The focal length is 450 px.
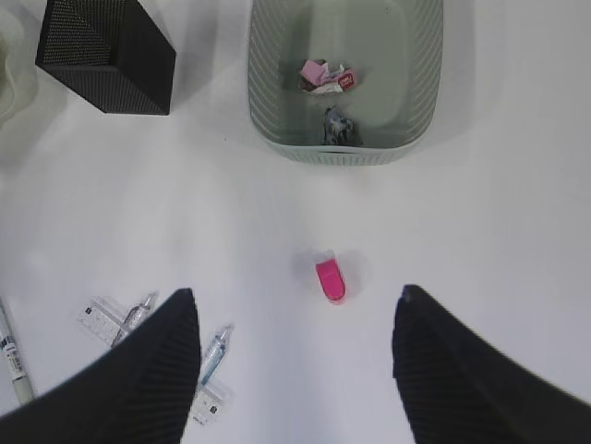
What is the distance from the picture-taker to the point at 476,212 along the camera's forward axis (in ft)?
1.367

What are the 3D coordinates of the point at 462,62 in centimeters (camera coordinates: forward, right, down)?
(44.5, 16.1, -13.8)

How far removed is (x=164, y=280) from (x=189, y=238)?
0.154 feet

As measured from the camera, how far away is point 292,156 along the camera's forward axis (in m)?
0.399

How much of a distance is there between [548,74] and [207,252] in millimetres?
367

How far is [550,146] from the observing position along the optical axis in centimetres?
42.0

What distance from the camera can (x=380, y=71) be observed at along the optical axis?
17.80 inches

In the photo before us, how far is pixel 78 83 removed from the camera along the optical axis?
40.8 cm

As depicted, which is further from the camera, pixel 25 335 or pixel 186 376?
pixel 25 335

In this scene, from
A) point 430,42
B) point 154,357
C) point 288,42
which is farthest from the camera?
point 288,42

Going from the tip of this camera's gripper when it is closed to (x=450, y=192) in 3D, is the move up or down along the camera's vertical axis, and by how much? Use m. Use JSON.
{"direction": "up", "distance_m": 0.036}

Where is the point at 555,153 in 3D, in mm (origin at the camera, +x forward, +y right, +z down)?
(418, 236, -47)

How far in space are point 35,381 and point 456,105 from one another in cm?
48.2

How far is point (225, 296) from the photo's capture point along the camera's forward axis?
16.94 inches

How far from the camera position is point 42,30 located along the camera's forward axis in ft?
1.252

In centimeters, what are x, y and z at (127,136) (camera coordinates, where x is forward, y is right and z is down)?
(47.4, -17.6, -7.0)

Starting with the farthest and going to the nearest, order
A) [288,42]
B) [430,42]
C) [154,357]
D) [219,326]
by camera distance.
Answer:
[288,42]
[219,326]
[430,42]
[154,357]

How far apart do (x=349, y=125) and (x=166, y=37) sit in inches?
8.82

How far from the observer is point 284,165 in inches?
17.61

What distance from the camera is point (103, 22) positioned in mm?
443

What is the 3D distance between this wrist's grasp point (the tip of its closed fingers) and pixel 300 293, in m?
0.307

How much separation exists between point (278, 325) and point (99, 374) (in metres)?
0.351

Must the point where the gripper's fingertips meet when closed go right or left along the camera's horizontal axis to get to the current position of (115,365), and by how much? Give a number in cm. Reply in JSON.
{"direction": "left", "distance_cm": 3.1}

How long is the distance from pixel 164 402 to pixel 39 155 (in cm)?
46.9

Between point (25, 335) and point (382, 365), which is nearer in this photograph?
point (382, 365)

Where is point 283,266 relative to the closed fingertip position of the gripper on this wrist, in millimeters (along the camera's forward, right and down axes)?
(308, -12, 34)

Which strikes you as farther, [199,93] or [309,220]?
[199,93]
